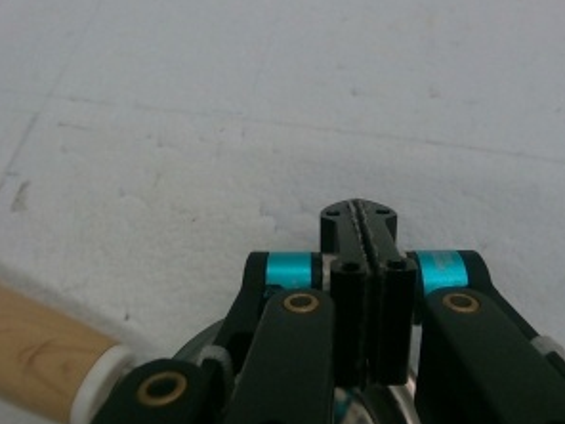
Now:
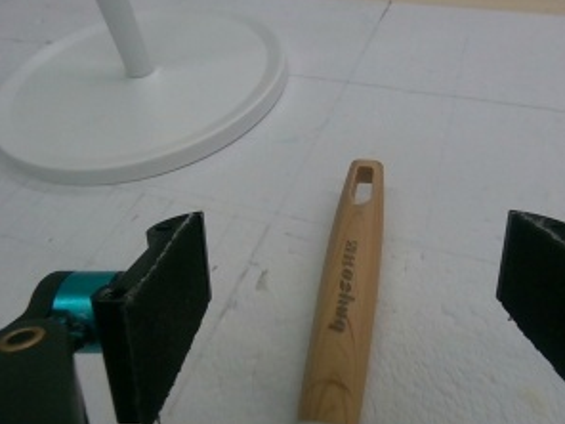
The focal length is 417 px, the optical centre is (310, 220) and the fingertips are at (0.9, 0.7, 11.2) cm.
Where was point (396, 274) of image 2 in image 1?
[203, 163]
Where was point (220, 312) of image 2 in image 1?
out of view
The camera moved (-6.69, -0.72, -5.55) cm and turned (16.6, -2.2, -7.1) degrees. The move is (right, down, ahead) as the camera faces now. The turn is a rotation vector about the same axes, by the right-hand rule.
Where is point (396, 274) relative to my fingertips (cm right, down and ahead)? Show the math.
In image 1: (203, 163)
Lens distortion: small
Corrected for the turn = (203, 163) rotated by (-16.6, 2.2, 7.1) degrees = (220, 273)
Parallax in x = 220 − 396 = -176 px
Pixels from centre = 220 − 310 = -90 px
Depth = (focal length × move right − pixels from centre × move ahead) ÷ parallax = (417 × (-6.69) − (-90) × (-5.55)) ÷ (-176) = (-2789.73 − 499.5) ÷ (-176) = -3289.23 ÷ (-176) = 18.7 cm
Right of the camera = (x − centre x) × depth ÷ focal length = (396 − 310) × 18.7 ÷ 417 = 3.9 cm
Down from the camera = (y − centre y) × depth ÷ focal length = (274 − 220) × 18.7 ÷ 417 = 2.4 cm
From the fingertips = (right, down, depth) − fingertips = (3.9, 2.4, 18.7) − (0.9, 0.7, 11.2) = (3.0, 1.7, 7.5) cm
Between the fingers? no
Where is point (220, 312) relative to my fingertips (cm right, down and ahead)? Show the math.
In image 1: out of view, so can't triangulate
Estimated depth ≈ 18.1 cm
Right of the camera = (x − centre x) × depth ÷ focal length = (220 − 310) × 18.1 ÷ 417 = -3.9 cm
Down from the camera = (y − centre y) × depth ÷ focal length = (312 − 220) × 18.1 ÷ 417 = 4.0 cm
From the fingertips = (right, down, depth) − fingertips = (-3.9, 4.0, 18.1) − (0.9, 0.7, 11.2) = (-4.8, 3.3, 6.9) cm
Between the fingers? no
